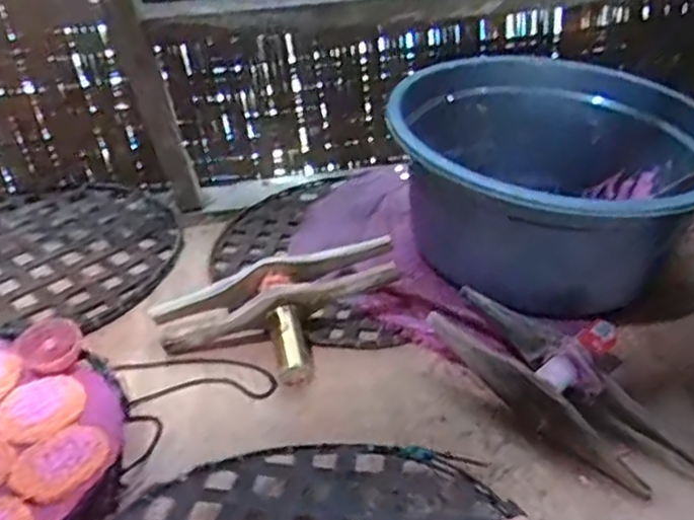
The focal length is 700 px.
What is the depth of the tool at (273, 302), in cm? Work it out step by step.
Edges: (162, 348), (391, 249)
True span across the view ≈ 27.3 cm
Span in pixels = √((391 - 162)² + (348 - 249)²) = 249 px
Distance from the camera = focal length · true span / span in pixels = 700 · 27.3 / 249 = 76.7 cm
